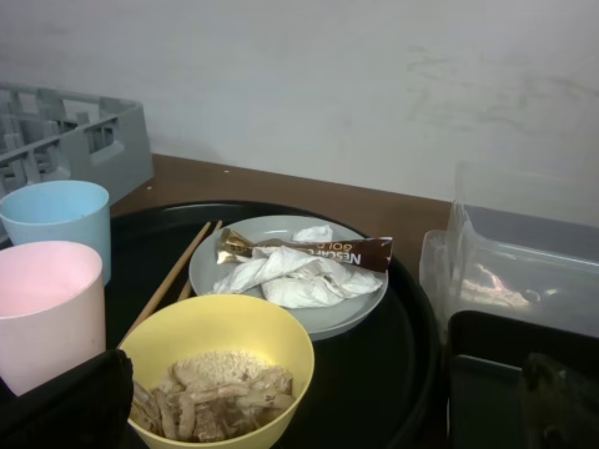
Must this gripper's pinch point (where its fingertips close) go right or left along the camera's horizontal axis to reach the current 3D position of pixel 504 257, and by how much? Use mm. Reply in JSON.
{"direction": "right", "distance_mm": 149}

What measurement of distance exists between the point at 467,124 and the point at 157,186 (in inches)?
17.26

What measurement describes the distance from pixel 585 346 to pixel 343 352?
0.614ft

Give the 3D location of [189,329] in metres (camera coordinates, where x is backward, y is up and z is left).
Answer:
(-0.282, -0.072, 0.075)

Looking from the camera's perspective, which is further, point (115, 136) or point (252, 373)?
point (115, 136)

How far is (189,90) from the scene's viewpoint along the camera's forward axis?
621mm

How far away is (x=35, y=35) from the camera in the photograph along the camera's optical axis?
63.7 centimetres

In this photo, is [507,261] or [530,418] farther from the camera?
[507,261]

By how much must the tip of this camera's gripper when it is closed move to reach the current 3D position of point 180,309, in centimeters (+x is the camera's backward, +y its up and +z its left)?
(-18.3, -2.3, 8.5)

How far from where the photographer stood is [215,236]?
427mm

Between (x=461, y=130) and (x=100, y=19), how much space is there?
21.42 inches

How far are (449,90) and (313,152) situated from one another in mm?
213

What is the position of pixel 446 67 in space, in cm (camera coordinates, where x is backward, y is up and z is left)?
(-52.0, 20.6, -19.3)

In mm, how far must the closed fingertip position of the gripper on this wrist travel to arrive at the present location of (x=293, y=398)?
183

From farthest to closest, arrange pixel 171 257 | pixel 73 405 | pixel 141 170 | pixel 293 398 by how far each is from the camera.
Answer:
1. pixel 141 170
2. pixel 171 257
3. pixel 293 398
4. pixel 73 405

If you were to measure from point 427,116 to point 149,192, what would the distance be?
1.299 ft

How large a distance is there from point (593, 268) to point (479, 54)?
0.334 metres

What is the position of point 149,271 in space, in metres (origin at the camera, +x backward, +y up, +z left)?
(-0.400, -0.045, 0.145)

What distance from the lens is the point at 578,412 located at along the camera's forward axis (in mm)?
70

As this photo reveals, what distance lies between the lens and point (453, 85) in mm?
527

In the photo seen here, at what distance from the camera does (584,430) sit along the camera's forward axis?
0.225 feet

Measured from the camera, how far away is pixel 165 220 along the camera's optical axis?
18.66 inches

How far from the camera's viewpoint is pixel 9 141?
561 millimetres

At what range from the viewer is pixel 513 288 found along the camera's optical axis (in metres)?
0.316

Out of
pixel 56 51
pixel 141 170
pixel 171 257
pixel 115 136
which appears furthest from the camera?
pixel 56 51

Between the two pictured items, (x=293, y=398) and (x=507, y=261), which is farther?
(x=507, y=261)

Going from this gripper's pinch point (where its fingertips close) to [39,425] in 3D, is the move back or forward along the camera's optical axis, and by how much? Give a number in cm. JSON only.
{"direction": "back", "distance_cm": 2.6}
